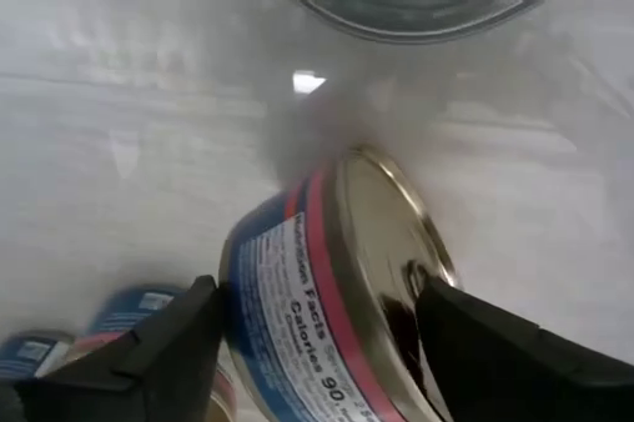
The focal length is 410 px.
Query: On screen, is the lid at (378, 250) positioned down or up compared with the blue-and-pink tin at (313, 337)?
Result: up
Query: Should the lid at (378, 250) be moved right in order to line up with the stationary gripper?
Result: no
